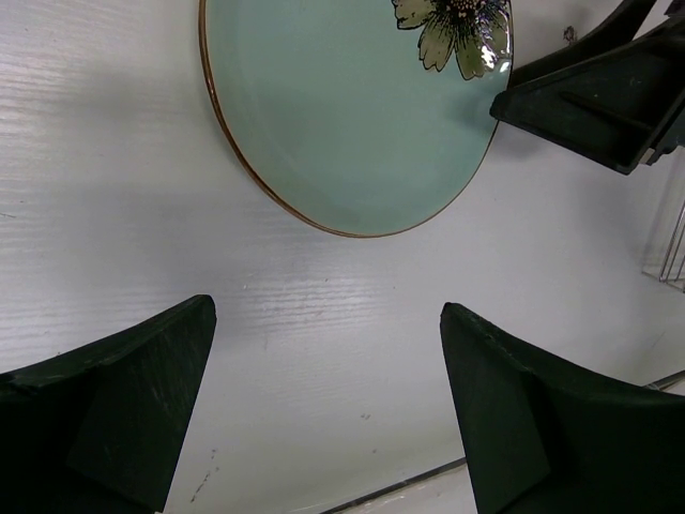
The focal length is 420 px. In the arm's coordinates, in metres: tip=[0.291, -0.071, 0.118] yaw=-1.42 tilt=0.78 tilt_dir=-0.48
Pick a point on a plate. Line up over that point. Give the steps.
Plate: at (353, 119)
Spot straight below the gripper: (238, 244)
Gap right in the picture ≈ 0.073 m
Gap up in the picture ≈ 0.070 m
Picture right, in the arm's axes = (cos(yaw), sin(yaw)) = (cos(-1.42), sin(-1.42)) = (0.150, -0.989)
Picture up, in the arm's axes = (-sin(yaw), cos(yaw)) = (0.989, 0.150)
Move = gap right × picture right + gap up × picture up = 0.073 × (0.150, -0.989) + 0.070 × (0.989, 0.150) = (0.080, -0.062) m
Target = tip + move = (0.291, -0.071) + (0.080, -0.062) = (0.371, -0.133) m
Length of the move = √(0.080² + (-0.062)²) = 0.101 m
Lined up before the move (within 0.02 m)? 0.101 ≥ 0.02, so no
